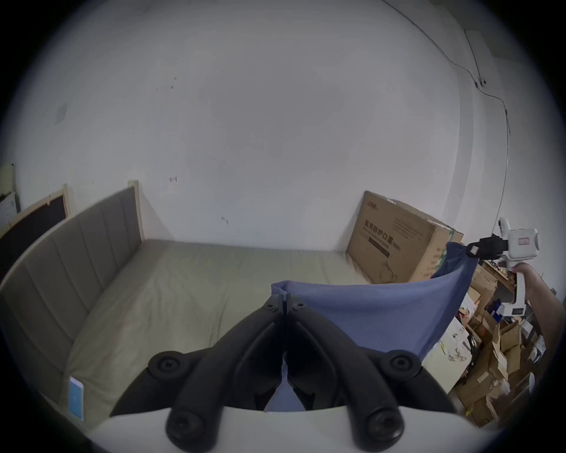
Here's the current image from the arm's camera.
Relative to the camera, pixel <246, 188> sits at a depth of 93.7 cm.
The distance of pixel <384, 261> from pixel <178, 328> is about 107.2 cm.
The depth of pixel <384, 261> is 86.9 cm.
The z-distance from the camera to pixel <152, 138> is 68.7 cm.
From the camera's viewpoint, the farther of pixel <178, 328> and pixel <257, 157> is pixel <257, 157>.
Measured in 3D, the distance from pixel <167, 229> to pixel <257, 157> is 73.2 cm.
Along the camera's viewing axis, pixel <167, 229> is 93.0 cm out.
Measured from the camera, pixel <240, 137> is 81.1 cm away.
